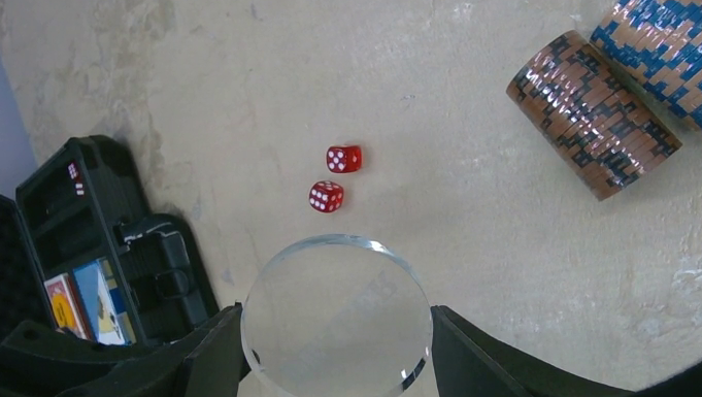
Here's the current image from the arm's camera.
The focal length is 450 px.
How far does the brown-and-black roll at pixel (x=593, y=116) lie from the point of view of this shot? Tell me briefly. The z-distance from the camera to the brown-and-black roll at pixel (x=593, y=116) is 18.8 cm.
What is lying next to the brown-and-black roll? A brown-and-blue roll is lying next to it.
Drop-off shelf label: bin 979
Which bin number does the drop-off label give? The label gives bin 979.
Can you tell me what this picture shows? A black gripper with a clear round object between its fingers is above a pale, worn surface with two red dice, two wrapped patterned rolls and an open black case.
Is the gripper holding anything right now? Yes, it has a clear, round object between its black fingers.
